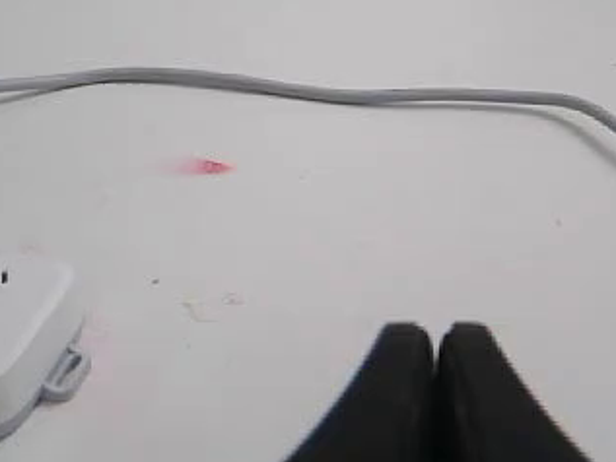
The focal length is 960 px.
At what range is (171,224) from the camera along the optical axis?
45.1 centimetres

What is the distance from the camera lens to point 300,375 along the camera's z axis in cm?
37.0

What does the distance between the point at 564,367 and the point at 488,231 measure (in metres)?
0.09

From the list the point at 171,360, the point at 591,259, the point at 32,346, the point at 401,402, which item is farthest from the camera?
the point at 591,259

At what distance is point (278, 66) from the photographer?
1.865 feet

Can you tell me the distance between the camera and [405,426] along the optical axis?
0.297ft

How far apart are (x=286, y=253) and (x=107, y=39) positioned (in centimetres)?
24.5

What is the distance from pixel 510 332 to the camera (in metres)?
0.38

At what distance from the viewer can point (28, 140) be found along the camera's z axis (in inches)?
20.20

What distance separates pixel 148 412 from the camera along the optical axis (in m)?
0.36

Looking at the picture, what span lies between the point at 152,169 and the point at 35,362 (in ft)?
0.50

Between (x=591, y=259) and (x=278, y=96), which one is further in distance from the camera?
(x=278, y=96)

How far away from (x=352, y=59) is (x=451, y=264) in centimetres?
20.1

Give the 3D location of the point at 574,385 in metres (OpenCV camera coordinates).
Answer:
(0.101, 0.059, 0.359)

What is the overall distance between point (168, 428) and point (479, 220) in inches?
6.79

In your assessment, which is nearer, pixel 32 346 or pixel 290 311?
pixel 32 346

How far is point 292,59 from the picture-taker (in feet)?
1.89

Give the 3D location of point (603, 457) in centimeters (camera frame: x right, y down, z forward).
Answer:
(10.3, 7.9, 33.2)

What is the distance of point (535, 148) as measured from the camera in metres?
0.49

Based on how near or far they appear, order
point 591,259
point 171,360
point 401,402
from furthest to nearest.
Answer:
point 591,259
point 171,360
point 401,402

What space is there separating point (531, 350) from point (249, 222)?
0.15 meters

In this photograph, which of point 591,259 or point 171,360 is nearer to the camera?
point 171,360

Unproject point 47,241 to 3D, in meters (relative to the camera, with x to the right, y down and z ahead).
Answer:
(-0.114, 0.004, 0.445)
